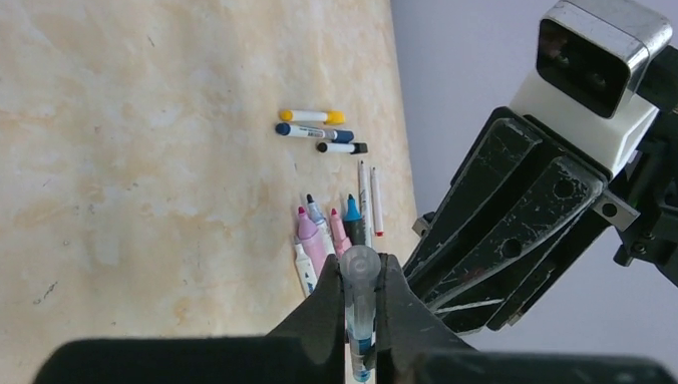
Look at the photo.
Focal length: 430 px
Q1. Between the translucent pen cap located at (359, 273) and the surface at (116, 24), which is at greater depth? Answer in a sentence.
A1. In this photo, of the translucent pen cap located at (359, 273) and the surface at (116, 24), the more distant one is the surface at (116, 24).

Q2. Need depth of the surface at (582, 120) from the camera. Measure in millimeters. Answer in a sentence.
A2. Relative to the camera, the surface at (582, 120) sits at a depth of 184mm.

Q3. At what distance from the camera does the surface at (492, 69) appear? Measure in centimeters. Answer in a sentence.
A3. Measured from the camera, the surface at (492, 69) is 72.8cm away.

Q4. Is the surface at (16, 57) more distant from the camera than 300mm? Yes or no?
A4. no

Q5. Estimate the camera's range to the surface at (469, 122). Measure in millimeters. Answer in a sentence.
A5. The distance between the lens and the surface at (469, 122) is 740mm.

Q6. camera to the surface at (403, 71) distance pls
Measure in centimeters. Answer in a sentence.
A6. The surface at (403, 71) appears at a camera distance of 79.6cm.

